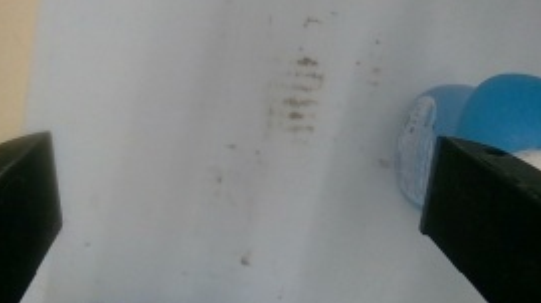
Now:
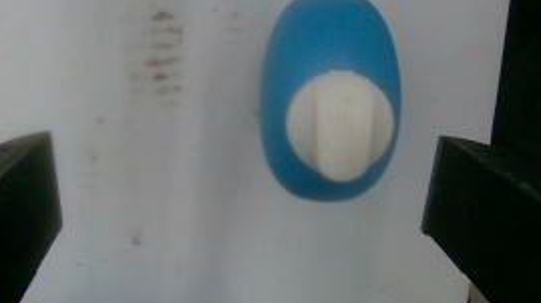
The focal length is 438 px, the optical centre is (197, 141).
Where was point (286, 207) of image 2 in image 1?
[396, 255]
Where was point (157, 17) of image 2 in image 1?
[302, 62]
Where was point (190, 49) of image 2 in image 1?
[328, 95]
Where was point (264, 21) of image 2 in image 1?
[403, 79]
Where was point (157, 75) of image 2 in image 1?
[293, 113]
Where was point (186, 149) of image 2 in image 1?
[308, 185]
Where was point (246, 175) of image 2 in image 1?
[362, 218]
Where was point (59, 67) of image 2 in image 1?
[202, 93]
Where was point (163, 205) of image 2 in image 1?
[277, 233]
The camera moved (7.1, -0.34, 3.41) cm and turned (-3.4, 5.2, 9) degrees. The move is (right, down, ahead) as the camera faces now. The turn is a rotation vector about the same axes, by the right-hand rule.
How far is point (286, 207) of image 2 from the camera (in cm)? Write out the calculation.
Match in image 1: (396, 255)
Lens distortion: small
With the camera's turn undone = (396, 255) rotated by (3.4, -5.2, -9) degrees = (360, 196)
Parallax in x = 360 − 286 = 74 px
Pixels from centre = 360 − 197 = 163 px
Depth = (focal length × move right − pixels from centre × move ahead) ÷ parallax = (438 × 7.1 − 163 × 3.41) ÷ 74 = (3109.8 − 555.83) ÷ 74 = 2553.97 ÷ 74 = 34.5 cm
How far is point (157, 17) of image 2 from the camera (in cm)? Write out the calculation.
Match in image 1: (302, 62)
Lens distortion: small
With the camera's turn undone = (302, 62) rotated by (3.4, -5.2, -9) degrees = (246, 24)
Parallax in x = 246 − 157 = 89 px
Pixels from centre = 246 − 197 = 49 px
Depth = (focal length × move right − pixels from centre × move ahead) ÷ parallax = (438 × 7.1 − 49 × 3.41) ÷ 89 = (3109.8 − 167.09) ÷ 89 = 2942.71 ÷ 89 = 33.1 cm
